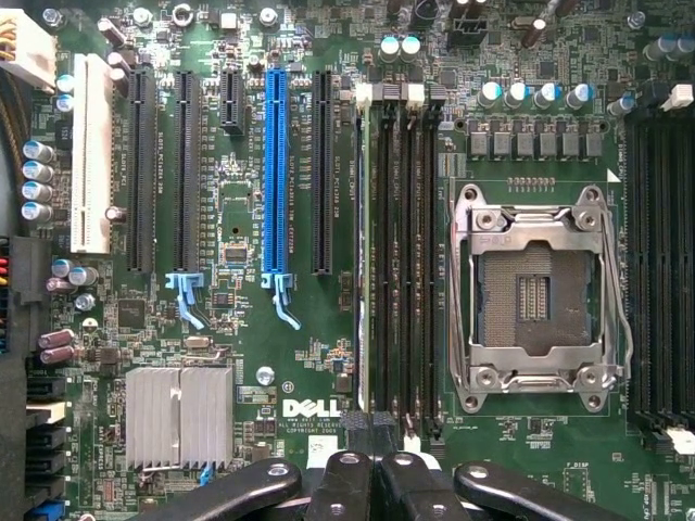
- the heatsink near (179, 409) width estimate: 0.045 meters
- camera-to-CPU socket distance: 0.194 meters
